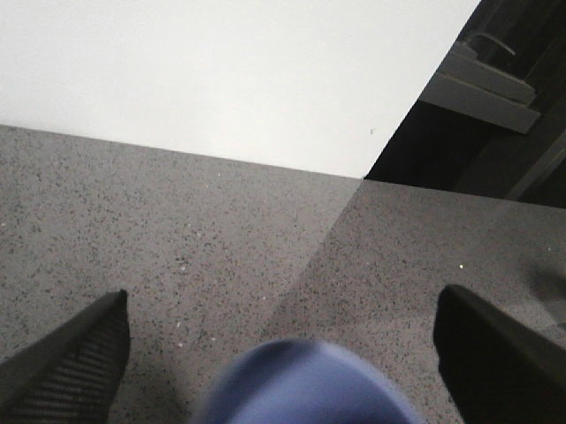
Operator: Does the gap between the lens and the spot at (110, 206) exceed 13 centimetres? (Y/N)
Robot: Y
Operator: From the camera, how far is the spot at (20, 173), in centimetres? Write numbers in words.
Robot: thirty-one centimetres
Operator: Need depth of the spot at (334, 175) from the camera. Measure in centimetres. Write numbers in words.
Robot: fifty-three centimetres
Operator: Please identify which of the spot at (30, 130) and the spot at (7, 392) is nearest the camera.
Robot: the spot at (7, 392)
Operator: Range to the spot at (340, 324), in centimetres? Write numbers in words.
Robot: thirty-three centimetres
Operator: Along the viewing direction, how far away is the spot at (76, 64), in centimetres? Write numbers in words.
Robot: thirty-three centimetres
Operator: How much distance lies between the spot at (110, 206) and the spot at (20, 173), point to point, in centimetres? Write numbers in words.
Robot: six centimetres
